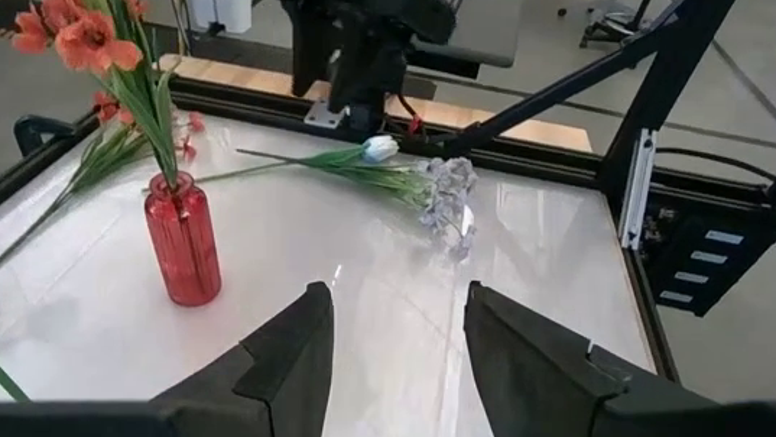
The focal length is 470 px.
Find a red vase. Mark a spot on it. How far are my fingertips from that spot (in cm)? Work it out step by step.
Where the fingertips would meet: pixel (403, 305), depth ≈ 11.0 cm
Red vase: pixel (177, 211), depth ≈ 38.3 cm
Forward = object depth − fingertip depth = 38.3 − 11.0 = 27.3 cm
Right of the fingertips ≈ -16.0 cm
Down from the fingertips ≈ -2.8 cm
Distance = √(forward² + right² + down²) = √(27.3² + (-16.0)² + (-2.8)²) = 31.8 cm
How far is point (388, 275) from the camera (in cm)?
50.6
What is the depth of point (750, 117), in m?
2.751
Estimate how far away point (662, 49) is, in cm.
52.8
